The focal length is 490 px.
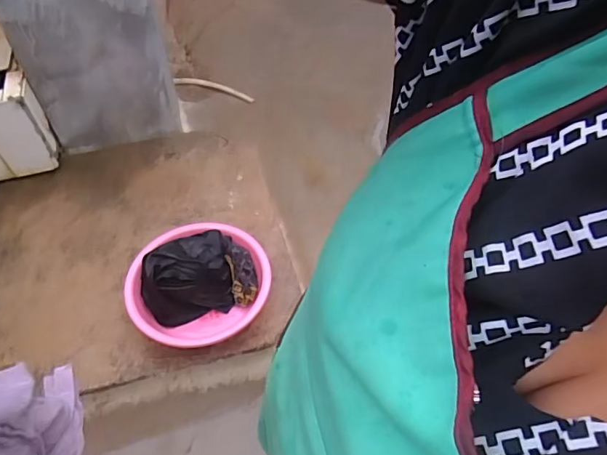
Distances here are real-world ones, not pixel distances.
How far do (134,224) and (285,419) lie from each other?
1.10 meters

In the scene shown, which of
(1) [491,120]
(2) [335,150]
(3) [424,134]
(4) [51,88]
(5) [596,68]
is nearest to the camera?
(5) [596,68]

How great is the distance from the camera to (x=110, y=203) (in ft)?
4.74

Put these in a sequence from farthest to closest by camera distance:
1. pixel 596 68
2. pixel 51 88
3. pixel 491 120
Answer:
1. pixel 51 88
2. pixel 491 120
3. pixel 596 68

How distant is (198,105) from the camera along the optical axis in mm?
1926

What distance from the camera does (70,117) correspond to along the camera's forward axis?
4.940 ft

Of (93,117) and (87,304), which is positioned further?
(93,117)

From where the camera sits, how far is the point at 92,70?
52.40 inches

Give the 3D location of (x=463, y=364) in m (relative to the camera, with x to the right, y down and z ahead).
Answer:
(0.049, 0.042, 0.152)

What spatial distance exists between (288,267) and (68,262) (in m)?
0.60

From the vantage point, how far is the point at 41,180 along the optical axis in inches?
59.28

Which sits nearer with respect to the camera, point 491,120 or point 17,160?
point 491,120

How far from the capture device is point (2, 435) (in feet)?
1.57

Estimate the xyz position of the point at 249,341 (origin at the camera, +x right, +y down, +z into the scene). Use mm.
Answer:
(-129, 273, 1162)

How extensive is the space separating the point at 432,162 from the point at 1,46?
155.4cm

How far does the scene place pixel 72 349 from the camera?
1.16 m

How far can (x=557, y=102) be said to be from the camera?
0.553 feet

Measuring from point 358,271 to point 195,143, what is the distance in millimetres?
1475

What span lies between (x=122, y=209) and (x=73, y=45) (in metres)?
0.46

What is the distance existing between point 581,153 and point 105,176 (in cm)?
155.3

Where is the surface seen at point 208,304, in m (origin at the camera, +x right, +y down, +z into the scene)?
(-0.230, 0.187, 1.182)

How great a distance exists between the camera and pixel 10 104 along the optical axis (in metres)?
1.32

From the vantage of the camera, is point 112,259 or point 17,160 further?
point 17,160
